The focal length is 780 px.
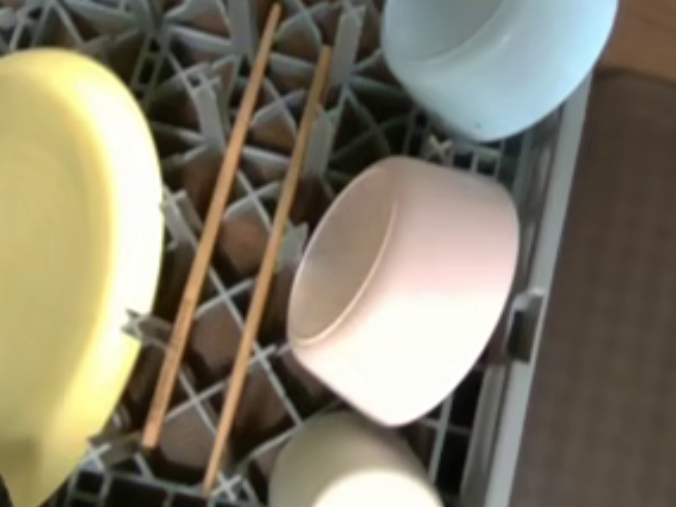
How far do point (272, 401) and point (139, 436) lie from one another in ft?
0.220

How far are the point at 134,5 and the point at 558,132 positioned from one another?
224 mm

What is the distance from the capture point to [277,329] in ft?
1.327

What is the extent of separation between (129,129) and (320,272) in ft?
0.337

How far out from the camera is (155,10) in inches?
16.14

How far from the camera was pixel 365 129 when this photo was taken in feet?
1.386

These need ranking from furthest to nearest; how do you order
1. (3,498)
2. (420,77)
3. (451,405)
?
(451,405) → (420,77) → (3,498)

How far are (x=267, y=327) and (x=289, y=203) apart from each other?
65 mm

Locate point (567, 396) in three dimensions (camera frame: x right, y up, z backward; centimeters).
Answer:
(12.5, -7.8, -41.5)

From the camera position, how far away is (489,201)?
0.312 m

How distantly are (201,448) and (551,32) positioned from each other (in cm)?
25.9

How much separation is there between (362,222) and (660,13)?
10.55 inches

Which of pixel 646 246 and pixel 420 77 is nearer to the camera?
pixel 420 77

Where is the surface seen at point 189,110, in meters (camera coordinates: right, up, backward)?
(-0.079, 0.077, -0.418)

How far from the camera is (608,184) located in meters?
0.437

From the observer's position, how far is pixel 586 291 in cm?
42.6

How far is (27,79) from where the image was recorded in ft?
0.941

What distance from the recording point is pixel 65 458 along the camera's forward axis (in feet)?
1.119

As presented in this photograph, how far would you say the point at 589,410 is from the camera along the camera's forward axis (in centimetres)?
41.5

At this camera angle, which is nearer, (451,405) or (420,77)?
(420,77)

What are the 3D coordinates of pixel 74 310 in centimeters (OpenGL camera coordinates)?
(-11.6, -2.5, -34.9)

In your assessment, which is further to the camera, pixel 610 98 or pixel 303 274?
pixel 610 98

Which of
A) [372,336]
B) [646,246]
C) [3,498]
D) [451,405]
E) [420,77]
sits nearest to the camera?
[3,498]
